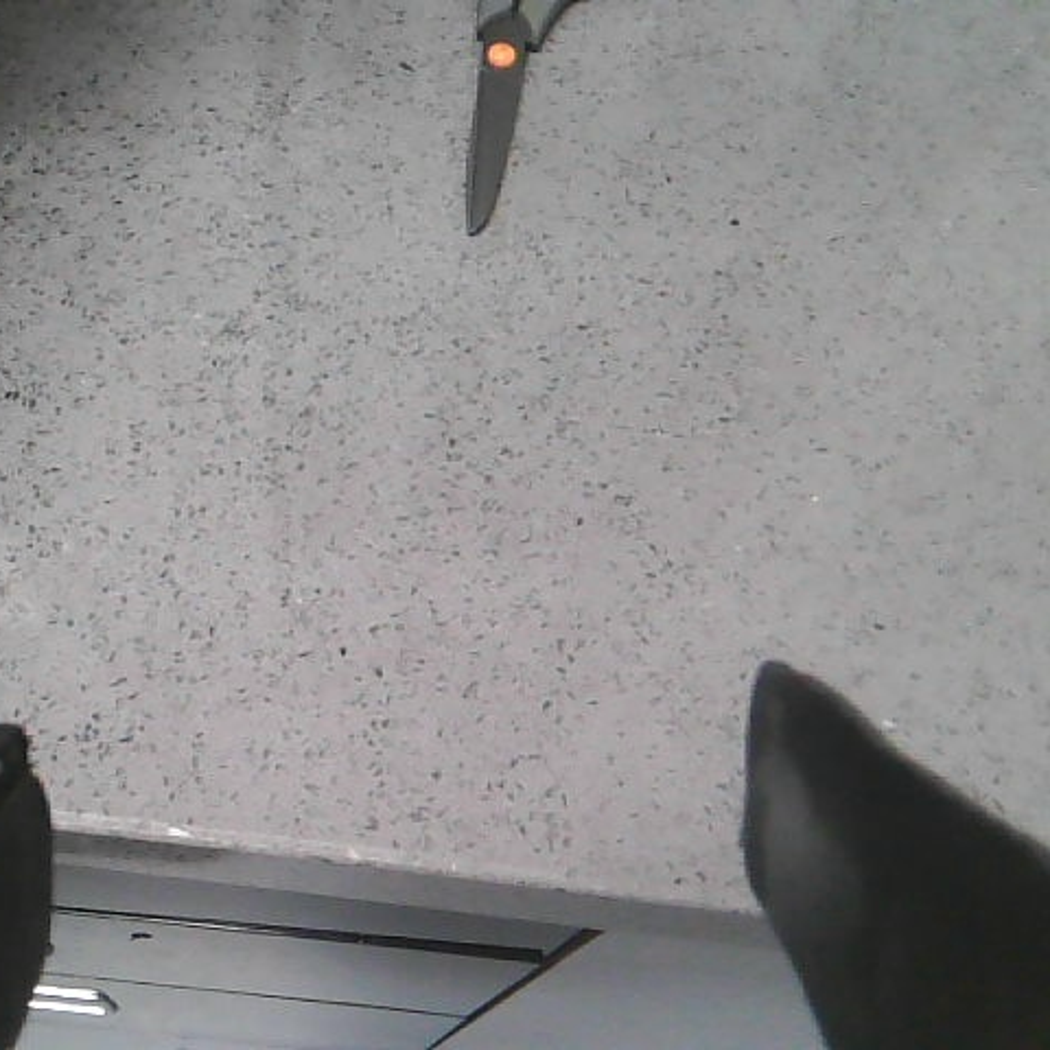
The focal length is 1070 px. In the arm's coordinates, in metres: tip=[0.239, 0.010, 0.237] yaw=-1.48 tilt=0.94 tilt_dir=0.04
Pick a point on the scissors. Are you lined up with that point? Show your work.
Scissors: pixel (499, 97)
Spot straight below the gripper: (370, 996)
Error right in the picture ~ 0.045 m
Error up in the picture ~ 0.281 m
Picture right, in the arm's axes = (cos(yaw), sin(yaw)) = (cos(-1.48), sin(-1.48)) = (0.091, -0.996)
Picture up, in the arm's axes = (-sin(yaw), cos(yaw)) = (0.996, 0.091)
Move = error right * picture right + error up * picture up = 0.045 * (0.091, -0.996) + 0.281 * (0.996, 0.091) = (0.284, -0.019) m
Target = tip + move = (0.239, 0.010) + (0.284, -0.019) = (0.523, -0.009) m
Distance to move = sqrt(0.284**2 + (-0.019)**2) = 0.285 m
Lined up (within 0.02 m)? 0.285 >= 0.02, so no
